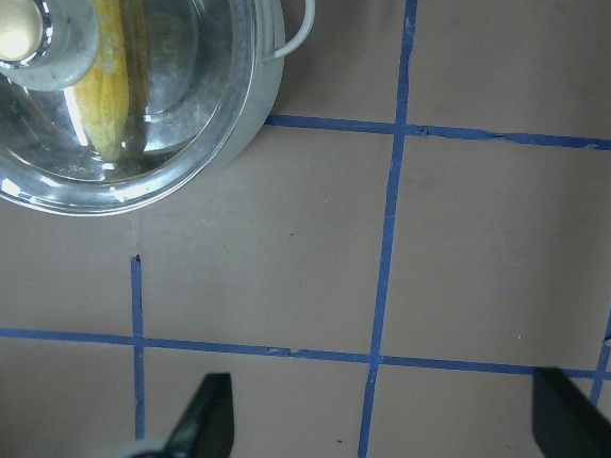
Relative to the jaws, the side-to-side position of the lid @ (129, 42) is 169 millimeters to the left.
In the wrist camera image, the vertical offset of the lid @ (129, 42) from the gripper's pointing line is 152 millimeters up.
